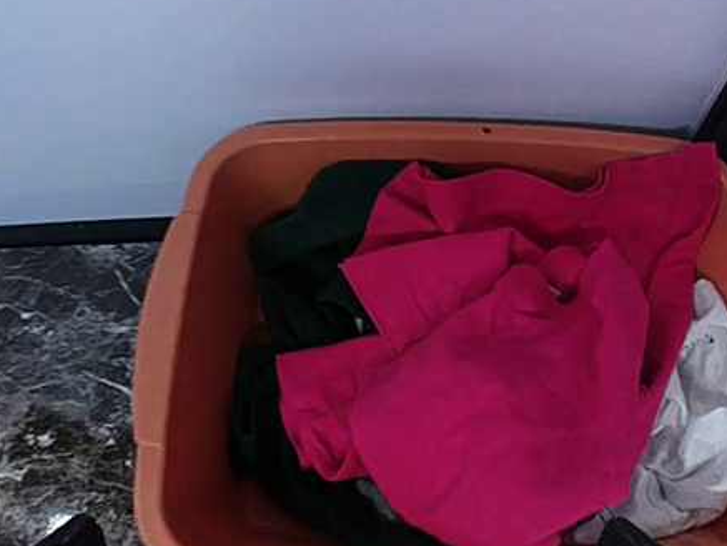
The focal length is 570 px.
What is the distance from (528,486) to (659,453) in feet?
0.555

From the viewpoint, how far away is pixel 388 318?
0.331 meters

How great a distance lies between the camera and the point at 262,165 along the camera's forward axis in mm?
367

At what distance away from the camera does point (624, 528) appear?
0.086 metres

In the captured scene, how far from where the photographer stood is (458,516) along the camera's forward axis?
239mm

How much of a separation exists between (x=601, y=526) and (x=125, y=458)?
31.6 centimetres

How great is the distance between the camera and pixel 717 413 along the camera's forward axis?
30.5 centimetres

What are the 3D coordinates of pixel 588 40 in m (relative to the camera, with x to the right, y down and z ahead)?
(0.138, -0.142, 0.312)

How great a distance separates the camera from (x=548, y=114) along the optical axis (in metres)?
0.370

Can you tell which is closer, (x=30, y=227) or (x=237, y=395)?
(x=237, y=395)

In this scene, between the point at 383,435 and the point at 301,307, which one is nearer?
the point at 383,435

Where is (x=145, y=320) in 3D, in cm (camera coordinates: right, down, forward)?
(-12.1, 2.6, 30.0)

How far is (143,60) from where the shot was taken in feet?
1.057

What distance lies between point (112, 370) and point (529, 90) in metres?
0.359

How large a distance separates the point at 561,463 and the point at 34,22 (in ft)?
1.214

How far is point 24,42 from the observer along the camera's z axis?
11.74 inches

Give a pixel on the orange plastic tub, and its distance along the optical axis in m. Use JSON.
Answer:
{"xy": [167, 368], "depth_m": 0.286}

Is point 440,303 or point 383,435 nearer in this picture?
point 383,435

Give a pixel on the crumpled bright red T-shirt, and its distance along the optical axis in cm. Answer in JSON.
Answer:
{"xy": [498, 385], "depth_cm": 24.7}
